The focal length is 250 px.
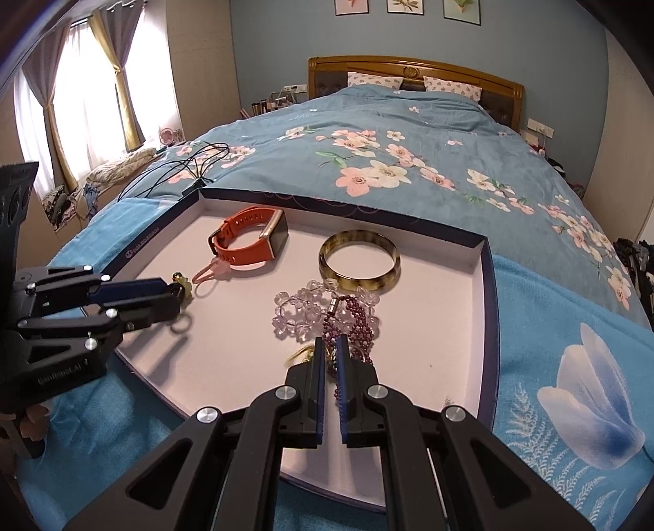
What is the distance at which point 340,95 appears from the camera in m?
1.37

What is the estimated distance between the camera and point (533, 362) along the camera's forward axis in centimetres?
12.2

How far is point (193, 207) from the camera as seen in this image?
25.0cm

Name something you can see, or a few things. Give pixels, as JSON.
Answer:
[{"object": "clear bead bracelet", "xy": [299, 311]}, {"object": "purple bead string", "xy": [354, 327]}]

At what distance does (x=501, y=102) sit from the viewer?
1.16 meters

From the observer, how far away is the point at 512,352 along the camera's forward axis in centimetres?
13.0

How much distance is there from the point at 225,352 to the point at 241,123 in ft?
4.13

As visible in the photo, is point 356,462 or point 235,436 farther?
point 356,462

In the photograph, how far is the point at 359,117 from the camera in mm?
780

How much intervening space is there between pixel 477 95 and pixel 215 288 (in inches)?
79.56

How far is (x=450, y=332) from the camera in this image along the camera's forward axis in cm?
14.7

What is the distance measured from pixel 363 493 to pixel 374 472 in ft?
0.04

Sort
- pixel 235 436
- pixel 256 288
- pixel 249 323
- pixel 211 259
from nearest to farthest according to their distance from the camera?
pixel 235 436, pixel 249 323, pixel 256 288, pixel 211 259

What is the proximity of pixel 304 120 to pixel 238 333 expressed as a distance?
3.011ft

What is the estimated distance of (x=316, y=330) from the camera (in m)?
0.15

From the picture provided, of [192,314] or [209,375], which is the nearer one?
[209,375]

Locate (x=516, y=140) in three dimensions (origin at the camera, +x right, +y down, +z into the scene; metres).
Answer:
(1.052, -0.796, 0.934)

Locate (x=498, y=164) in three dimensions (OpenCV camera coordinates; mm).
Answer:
(589, -411, 651)
